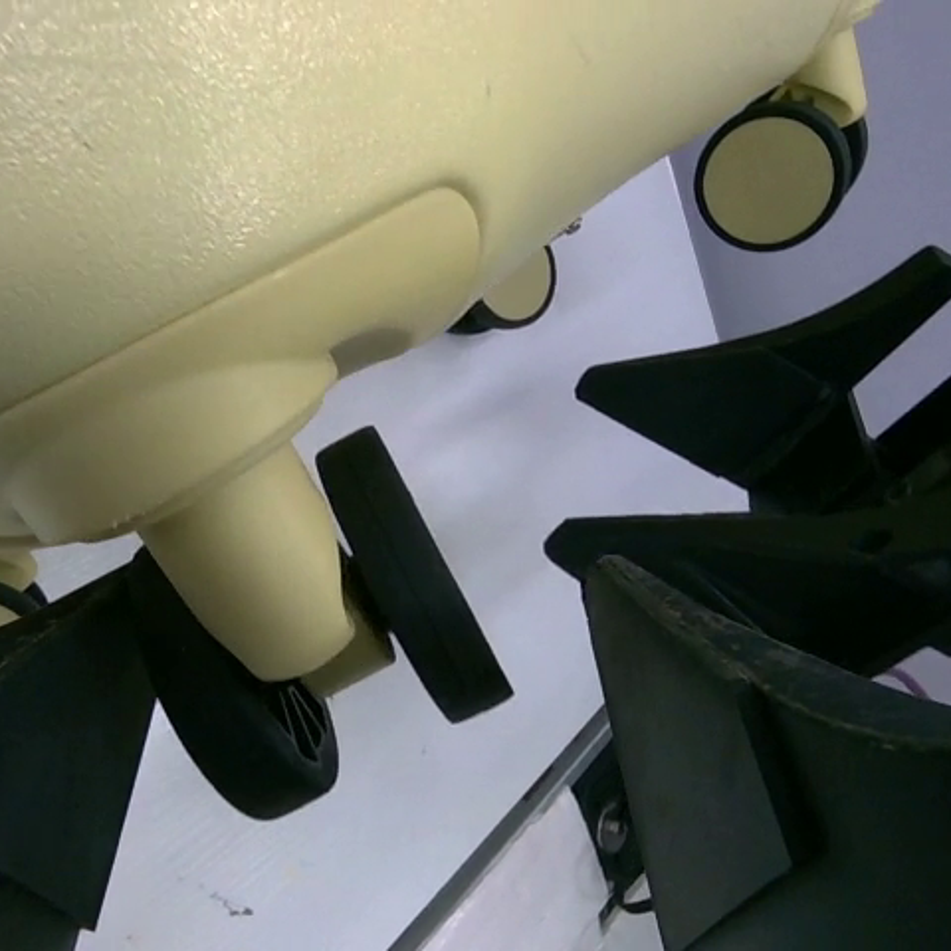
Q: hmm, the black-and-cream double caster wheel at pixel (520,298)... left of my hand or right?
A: Right, no doubt.
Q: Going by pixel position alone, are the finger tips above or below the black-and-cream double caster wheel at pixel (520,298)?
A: The finger tips appear below the black-and-cream double caster wheel at pixel (520,298) in the photo.
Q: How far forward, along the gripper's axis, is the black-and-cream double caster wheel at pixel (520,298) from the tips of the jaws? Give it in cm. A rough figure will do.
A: That'd be 26 cm.
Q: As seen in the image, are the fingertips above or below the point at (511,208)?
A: The fingertips appear below the point at (511,208) in the image.
